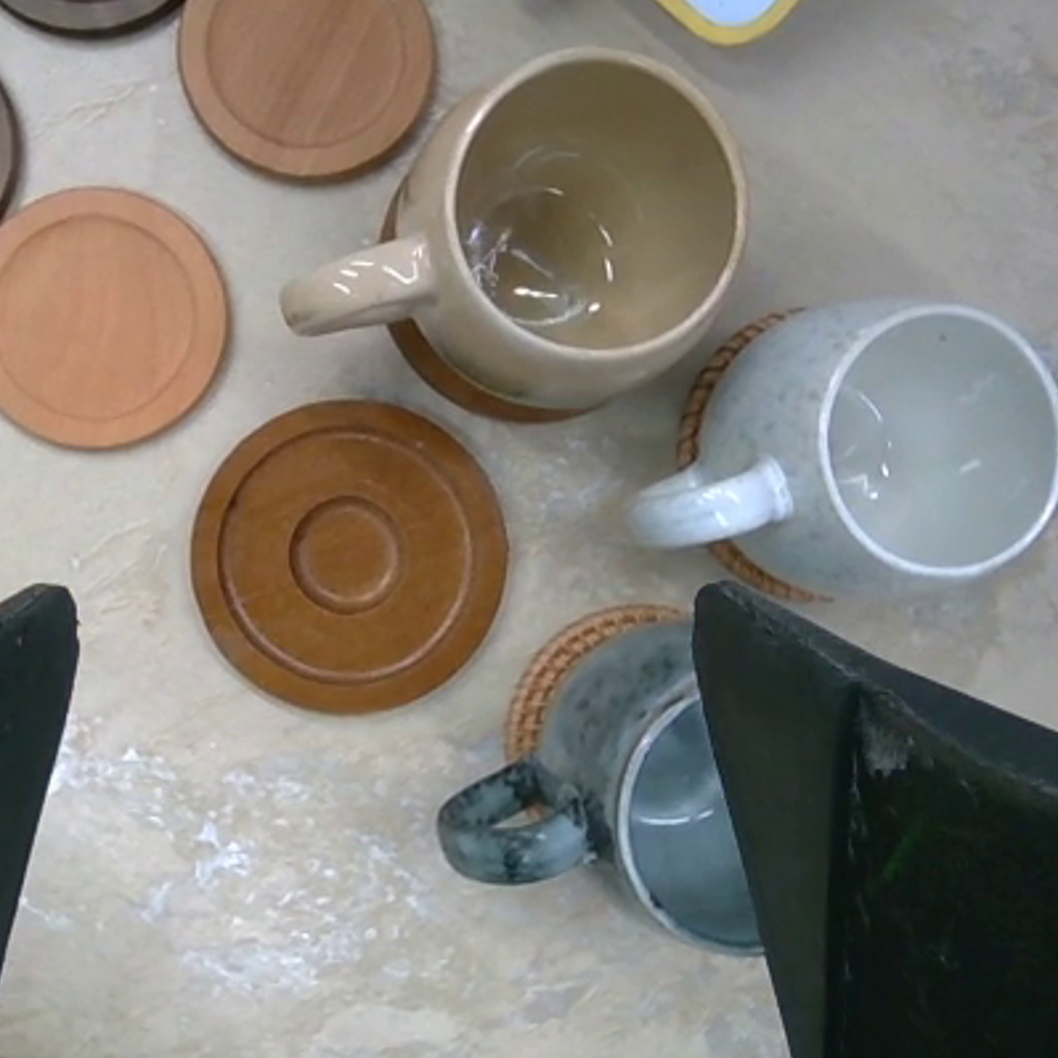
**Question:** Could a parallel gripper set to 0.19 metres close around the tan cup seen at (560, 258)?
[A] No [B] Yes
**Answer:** [B]

